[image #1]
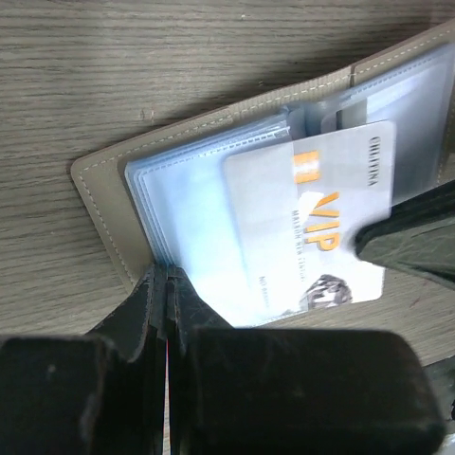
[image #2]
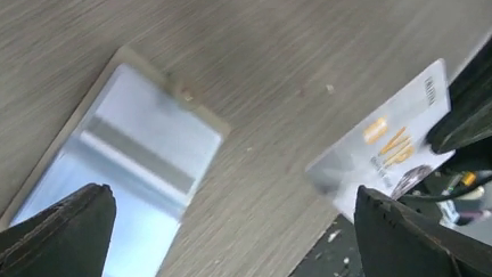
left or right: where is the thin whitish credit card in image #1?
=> Right.
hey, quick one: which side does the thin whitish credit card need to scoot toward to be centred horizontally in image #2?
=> Left.
